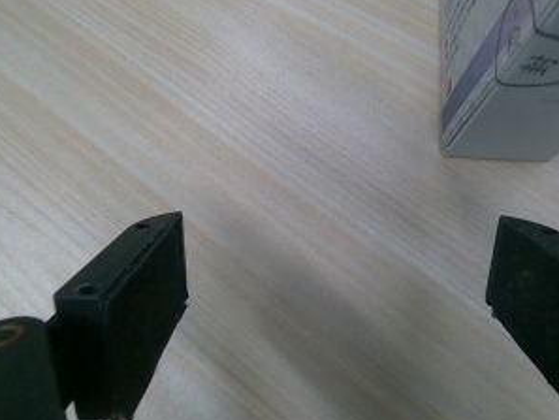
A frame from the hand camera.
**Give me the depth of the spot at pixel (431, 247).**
4.9 inches

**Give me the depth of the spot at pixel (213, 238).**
5.2 inches

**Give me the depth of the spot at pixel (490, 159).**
5.1 inches

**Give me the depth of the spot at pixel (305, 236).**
5.1 inches

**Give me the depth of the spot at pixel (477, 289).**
4.8 inches

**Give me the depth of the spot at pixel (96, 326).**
2.5 inches

